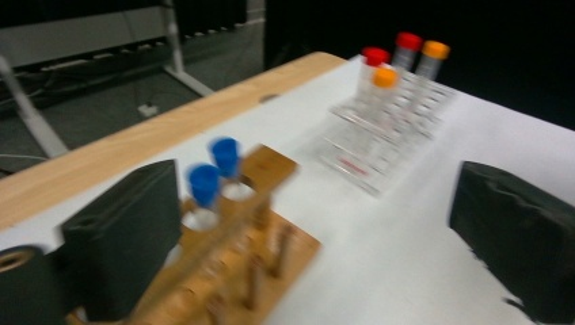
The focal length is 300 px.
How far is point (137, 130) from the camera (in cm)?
39.6
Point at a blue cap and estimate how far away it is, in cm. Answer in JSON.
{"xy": [202, 176], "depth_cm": 14.5}
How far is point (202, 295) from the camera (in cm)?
20.6
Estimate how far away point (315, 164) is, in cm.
34.4
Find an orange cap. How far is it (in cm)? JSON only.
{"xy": [435, 50], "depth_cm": 32.8}
